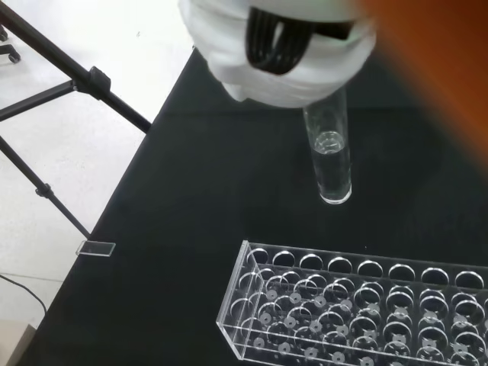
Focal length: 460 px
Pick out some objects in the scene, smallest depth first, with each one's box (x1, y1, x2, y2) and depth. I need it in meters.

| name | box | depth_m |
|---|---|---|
| clear acrylic tube rack | [217, 241, 488, 366] | 0.439 |
| beige box | [0, 319, 36, 366] | 0.498 |
| black metal tripod | [0, 2, 151, 239] | 0.657 |

